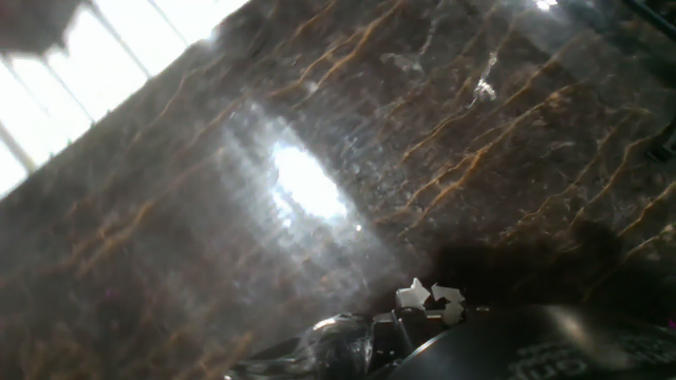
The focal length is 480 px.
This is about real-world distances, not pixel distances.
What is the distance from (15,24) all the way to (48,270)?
0.749 ft

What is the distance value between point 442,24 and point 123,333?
0.389 metres

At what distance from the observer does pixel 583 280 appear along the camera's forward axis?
0.409 m

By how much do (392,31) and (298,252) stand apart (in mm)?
213

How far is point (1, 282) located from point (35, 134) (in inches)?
5.31

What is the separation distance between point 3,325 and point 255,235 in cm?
23.7

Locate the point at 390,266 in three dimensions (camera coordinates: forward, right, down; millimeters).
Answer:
(415, 39, 64)

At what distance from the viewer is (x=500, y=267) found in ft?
1.352

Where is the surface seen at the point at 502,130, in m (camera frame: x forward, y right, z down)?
(0.418, 0.137, -0.055)

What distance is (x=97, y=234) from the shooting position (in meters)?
0.424

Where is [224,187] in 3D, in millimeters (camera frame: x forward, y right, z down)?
(423, -107, -5)

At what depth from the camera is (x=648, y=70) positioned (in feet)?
1.365

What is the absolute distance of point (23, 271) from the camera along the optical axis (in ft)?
1.393

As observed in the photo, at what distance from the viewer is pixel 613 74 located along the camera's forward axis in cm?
41.7

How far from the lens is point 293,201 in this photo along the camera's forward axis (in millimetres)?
421

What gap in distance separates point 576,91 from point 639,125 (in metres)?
0.061

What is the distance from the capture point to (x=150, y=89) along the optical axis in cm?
43.0

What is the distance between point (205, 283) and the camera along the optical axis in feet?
1.375
